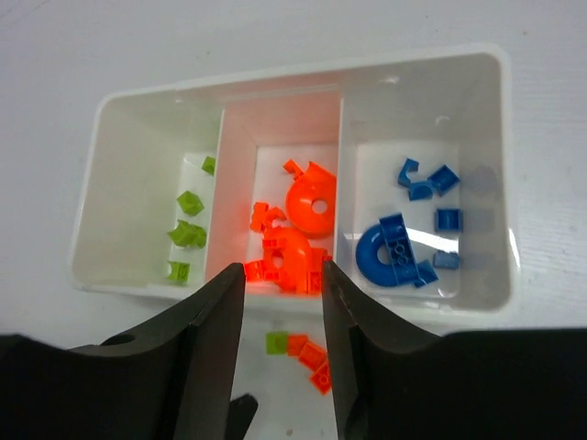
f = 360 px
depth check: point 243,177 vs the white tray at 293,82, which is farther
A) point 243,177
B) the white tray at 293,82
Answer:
A
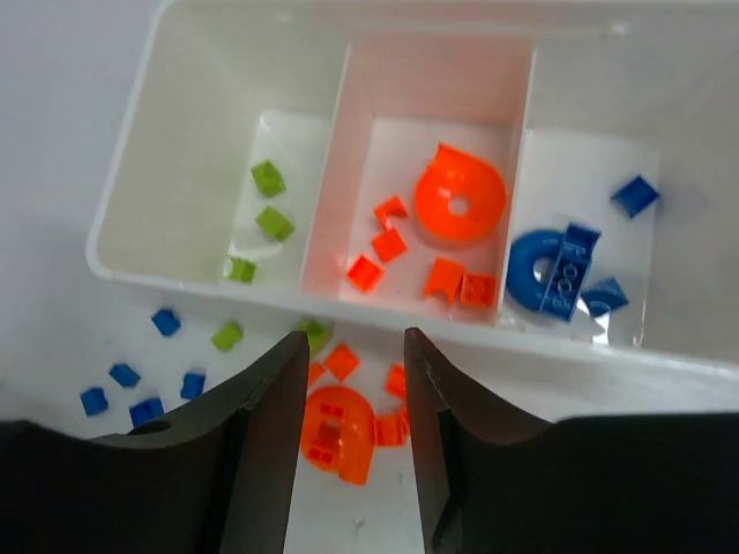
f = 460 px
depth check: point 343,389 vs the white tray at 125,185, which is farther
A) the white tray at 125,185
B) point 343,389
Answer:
B
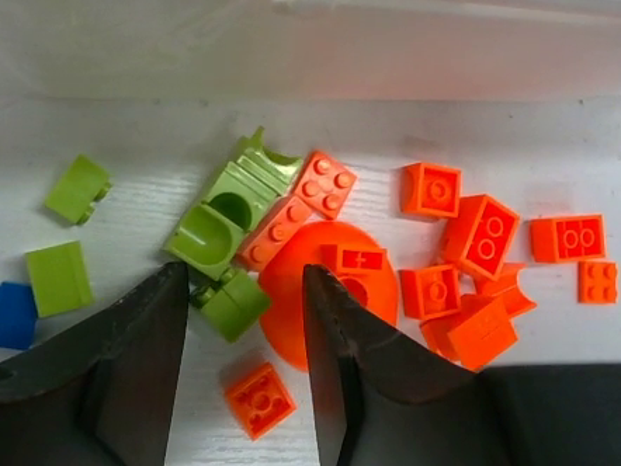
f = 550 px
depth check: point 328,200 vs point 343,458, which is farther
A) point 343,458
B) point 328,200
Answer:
B
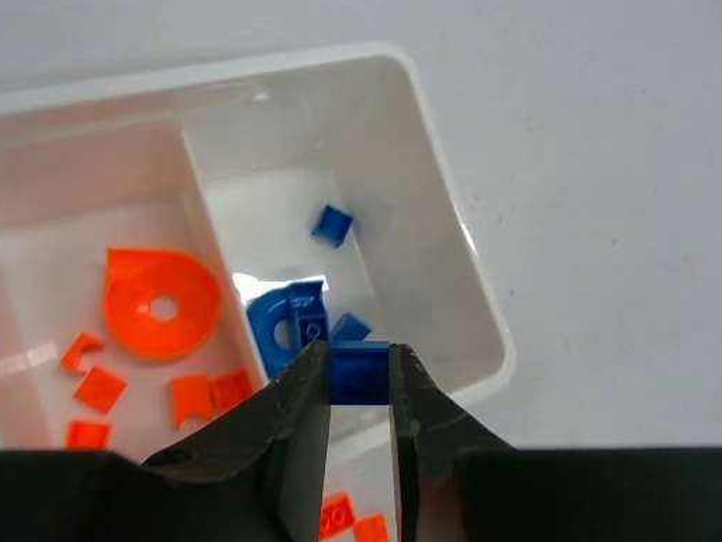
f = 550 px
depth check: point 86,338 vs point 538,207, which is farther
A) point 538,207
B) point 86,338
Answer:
A
